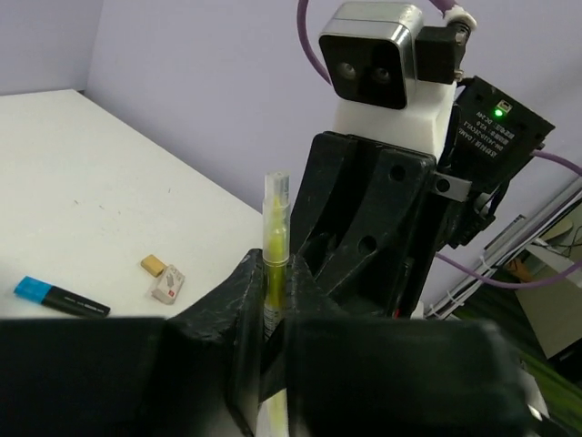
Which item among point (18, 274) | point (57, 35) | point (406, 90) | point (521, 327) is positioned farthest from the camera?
point (521, 327)

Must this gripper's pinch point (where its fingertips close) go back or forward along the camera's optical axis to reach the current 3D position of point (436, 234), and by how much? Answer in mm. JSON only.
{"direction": "forward", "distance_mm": 23}

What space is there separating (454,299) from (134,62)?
35.53 inches

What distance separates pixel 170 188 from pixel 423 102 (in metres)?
0.64

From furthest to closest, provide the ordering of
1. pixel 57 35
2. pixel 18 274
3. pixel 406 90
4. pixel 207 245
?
pixel 57 35, pixel 207 245, pixel 18 274, pixel 406 90

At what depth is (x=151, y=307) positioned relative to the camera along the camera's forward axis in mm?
496

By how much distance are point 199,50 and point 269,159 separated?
0.886 ft

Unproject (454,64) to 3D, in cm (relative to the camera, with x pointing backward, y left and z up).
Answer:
(-14.9, -6.9, 6.6)

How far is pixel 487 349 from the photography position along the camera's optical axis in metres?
0.03

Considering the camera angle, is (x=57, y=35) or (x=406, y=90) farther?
(x=57, y=35)

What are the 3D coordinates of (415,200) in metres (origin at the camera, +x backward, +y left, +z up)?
(-0.154, -0.053, 0.009)

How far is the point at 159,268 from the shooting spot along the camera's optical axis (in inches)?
21.29

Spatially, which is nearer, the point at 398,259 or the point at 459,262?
the point at 398,259

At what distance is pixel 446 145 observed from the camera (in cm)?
21.7

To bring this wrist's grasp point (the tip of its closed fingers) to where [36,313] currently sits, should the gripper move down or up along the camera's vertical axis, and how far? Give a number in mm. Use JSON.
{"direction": "down", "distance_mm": 90}

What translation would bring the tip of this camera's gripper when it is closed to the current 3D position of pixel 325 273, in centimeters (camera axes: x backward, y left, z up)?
(-0.2, -2.1, -0.5)

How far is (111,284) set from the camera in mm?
492

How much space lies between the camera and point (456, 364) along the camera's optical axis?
1.23 inches

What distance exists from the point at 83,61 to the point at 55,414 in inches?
38.62

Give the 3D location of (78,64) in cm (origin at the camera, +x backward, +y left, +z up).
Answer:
(-80.3, 48.3, 35.8)

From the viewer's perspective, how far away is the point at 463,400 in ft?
0.10

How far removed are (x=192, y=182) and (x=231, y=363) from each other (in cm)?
74.3

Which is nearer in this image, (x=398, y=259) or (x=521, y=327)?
(x=398, y=259)

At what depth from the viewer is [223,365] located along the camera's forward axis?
0.06 meters

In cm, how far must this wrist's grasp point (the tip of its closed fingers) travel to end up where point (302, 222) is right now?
2.8

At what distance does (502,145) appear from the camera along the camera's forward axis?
0.20 m

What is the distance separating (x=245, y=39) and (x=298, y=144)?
0.766ft
